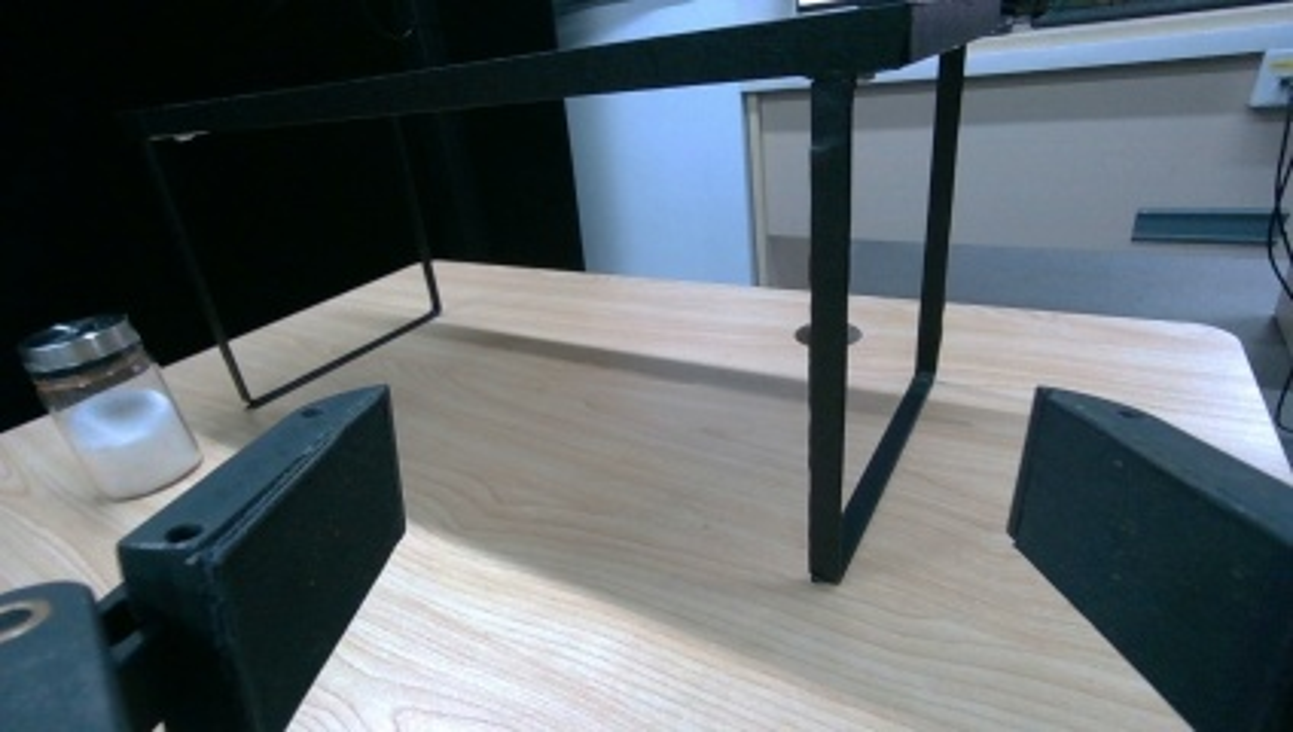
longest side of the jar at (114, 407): 4in
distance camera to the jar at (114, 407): 15in
